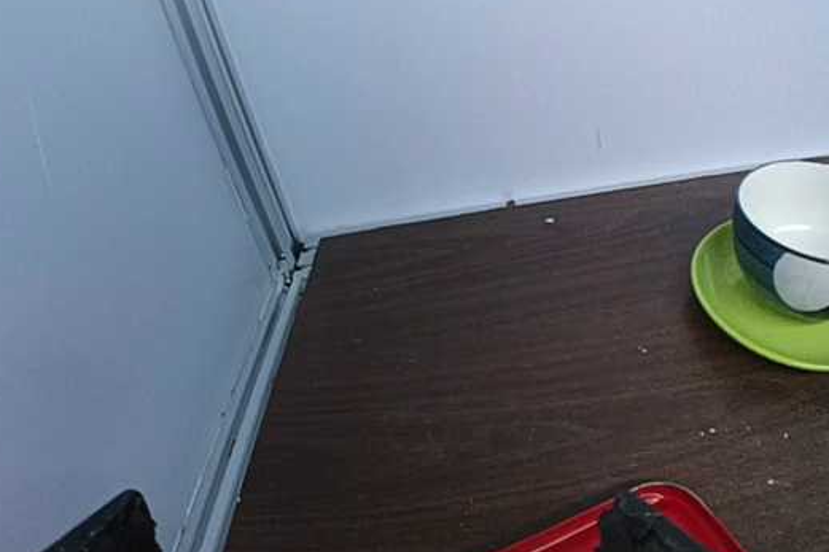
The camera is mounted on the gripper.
- hey, is the blue-white bowl at (x=801, y=212) to the right of the gripper right now? Reply YES or NO.
- YES.
- From the wrist camera's view, toward which side should the plate at (x=809, y=344) be moved to get in line with the gripper?
- Left.
- If the blue-white bowl at (x=801, y=212) were slid to the plate at (x=809, y=344), which way would it move in the image, down or up?
- Down.
